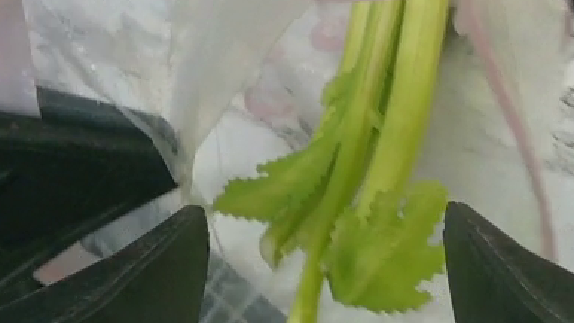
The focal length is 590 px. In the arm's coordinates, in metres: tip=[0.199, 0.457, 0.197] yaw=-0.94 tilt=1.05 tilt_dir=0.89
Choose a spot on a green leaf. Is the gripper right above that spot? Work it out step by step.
Green leaf: at (381, 256)
Going straight down, the gripper lands at: (471, 213)
Offset right in the image: about -0.015 m
Offset up in the image: about -0.016 m
Image right, in the arm's axes = (cos(yaw), sin(yaw)) = (cos(-0.94), sin(-0.94)) = (0.590, -0.808)
Image up, in the arm's axes = (-sin(yaw), cos(yaw)) = (0.808, 0.590)
Move = offset right * image right + offset up * image up = -0.015 * (0.590, -0.808) + (-0.016) * (0.808, 0.590) = (-0.022, 0.003) m
Goal = tip + move = (0.199, 0.457) + (-0.022, 0.003) = (0.177, 0.460) m
Length of the move = sqrt((-0.022)^2 + 0.003^2) = 0.022 m
Lined up (within 0.02 m)? 0.022 >= 0.02, so no
